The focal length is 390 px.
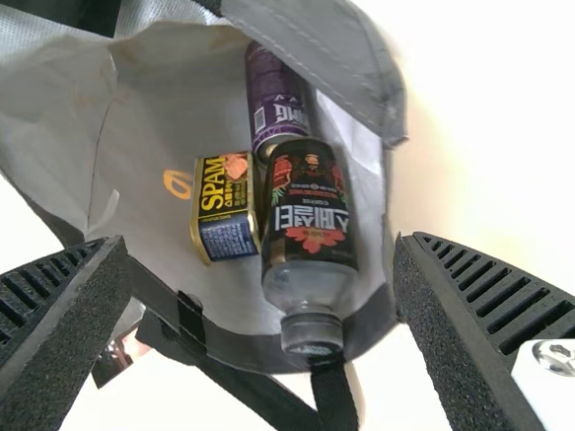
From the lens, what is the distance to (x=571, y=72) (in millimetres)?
298

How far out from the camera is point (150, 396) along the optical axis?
0.29 metres

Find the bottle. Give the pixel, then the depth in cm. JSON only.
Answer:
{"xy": [309, 206], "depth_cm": 27.5}

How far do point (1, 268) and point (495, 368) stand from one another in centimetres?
45.9

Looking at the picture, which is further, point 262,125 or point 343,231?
point 262,125

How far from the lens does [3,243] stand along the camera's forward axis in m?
0.41

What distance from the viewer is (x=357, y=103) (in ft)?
0.53

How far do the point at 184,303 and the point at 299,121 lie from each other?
0.18 metres

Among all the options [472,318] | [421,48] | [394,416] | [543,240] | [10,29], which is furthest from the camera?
[421,48]

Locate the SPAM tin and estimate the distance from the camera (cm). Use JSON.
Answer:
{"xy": [227, 206], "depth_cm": 30.1}

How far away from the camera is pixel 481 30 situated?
1.103 feet

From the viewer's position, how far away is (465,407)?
69mm

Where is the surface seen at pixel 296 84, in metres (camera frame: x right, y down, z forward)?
(0.008, -0.124, 0.368)

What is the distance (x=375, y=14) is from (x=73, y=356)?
452mm

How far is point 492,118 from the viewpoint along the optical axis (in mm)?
365

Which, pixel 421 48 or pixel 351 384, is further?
pixel 421 48

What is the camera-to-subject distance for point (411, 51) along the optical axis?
16.56 inches

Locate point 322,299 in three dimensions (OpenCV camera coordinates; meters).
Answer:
(0.023, 0.055, 0.252)

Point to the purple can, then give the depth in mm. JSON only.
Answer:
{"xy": [274, 97], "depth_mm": 352}

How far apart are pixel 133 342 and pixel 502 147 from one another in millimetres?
364
